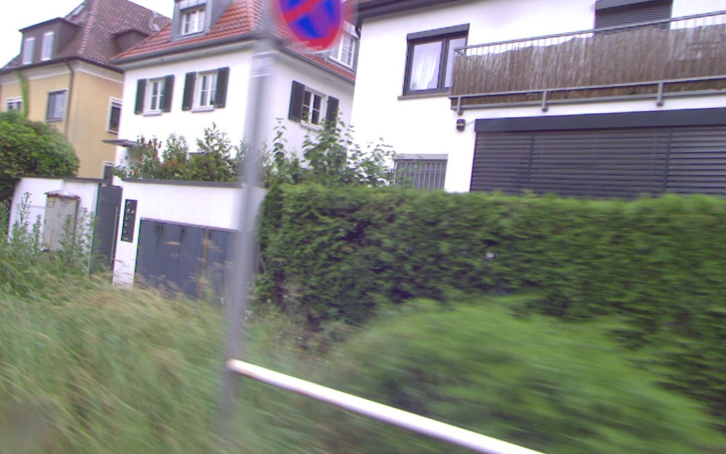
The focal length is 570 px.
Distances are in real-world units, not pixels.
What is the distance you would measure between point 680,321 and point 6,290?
211 inches

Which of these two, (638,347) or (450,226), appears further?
(450,226)

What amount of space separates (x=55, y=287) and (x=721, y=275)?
5.23 metres

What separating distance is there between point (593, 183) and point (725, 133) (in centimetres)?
191

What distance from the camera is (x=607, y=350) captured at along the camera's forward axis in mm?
4831

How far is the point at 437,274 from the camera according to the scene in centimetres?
594

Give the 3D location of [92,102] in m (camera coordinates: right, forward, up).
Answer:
(-12.94, 27.18, 5.70)

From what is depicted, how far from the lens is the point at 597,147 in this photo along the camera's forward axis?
945 cm

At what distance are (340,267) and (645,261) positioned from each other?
3.35 meters

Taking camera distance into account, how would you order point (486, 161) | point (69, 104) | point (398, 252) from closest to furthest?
point (398, 252) → point (486, 161) → point (69, 104)

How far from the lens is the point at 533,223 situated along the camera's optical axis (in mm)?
5348

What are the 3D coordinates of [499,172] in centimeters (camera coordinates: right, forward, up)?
(248, 1045, 96)

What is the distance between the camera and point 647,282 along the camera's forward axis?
4710 mm

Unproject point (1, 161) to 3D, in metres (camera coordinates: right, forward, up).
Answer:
(-8.38, 13.11, 1.45)

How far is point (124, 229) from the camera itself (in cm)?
1013

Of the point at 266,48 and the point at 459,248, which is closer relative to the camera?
the point at 266,48

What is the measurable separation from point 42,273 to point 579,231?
4.44 meters

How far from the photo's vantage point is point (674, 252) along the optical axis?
15.1 feet

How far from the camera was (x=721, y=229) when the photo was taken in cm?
452

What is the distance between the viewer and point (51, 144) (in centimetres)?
1353

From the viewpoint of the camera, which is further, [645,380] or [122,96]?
[122,96]

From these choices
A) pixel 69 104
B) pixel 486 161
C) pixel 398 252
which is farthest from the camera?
pixel 69 104

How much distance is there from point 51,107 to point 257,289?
25.8m
